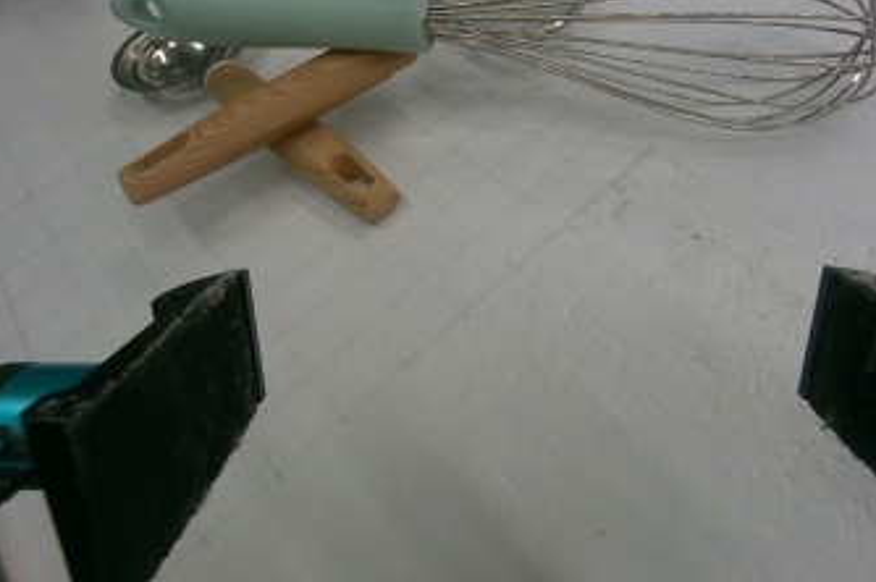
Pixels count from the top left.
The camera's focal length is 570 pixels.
**If you guide a person sharing the camera's view toward the whisk by clock directions, with 12 straight ahead, is it closer to 3 o'clock or 9 o'clock? Format: JSON**
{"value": "3 o'clock"}

**If objects are stored in an array ordered by image column, with index 0 at the left, which gets the last index: the mint-green handle located at [216, 11] or the whisk? Format: JSON**
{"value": "the whisk"}

**Between saying the mint-green handle located at [216, 11] is on the photo's right and saying it is on the photo's left, which is accurate, the second or the first? Format: JSON**
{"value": "the second"}

